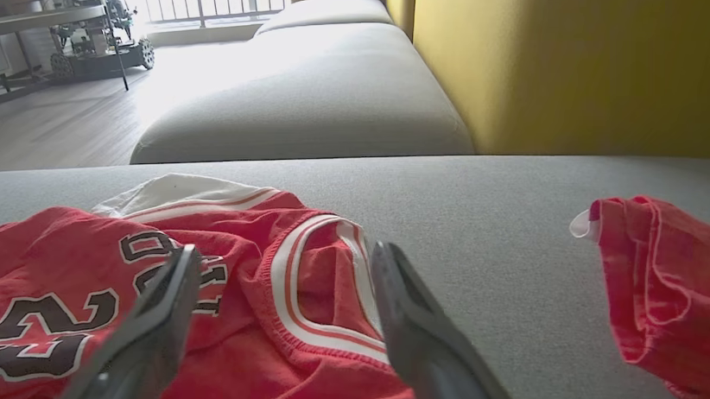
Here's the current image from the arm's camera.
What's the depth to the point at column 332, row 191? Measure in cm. 40.1 centimeters
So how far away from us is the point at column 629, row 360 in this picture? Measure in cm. 22.0 centimeters
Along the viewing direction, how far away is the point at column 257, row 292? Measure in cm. 24.6 centimeters
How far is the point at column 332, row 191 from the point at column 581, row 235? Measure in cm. 19.3 centimeters
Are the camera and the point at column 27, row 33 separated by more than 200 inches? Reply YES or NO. NO
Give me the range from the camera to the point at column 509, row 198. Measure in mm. 393 millimeters
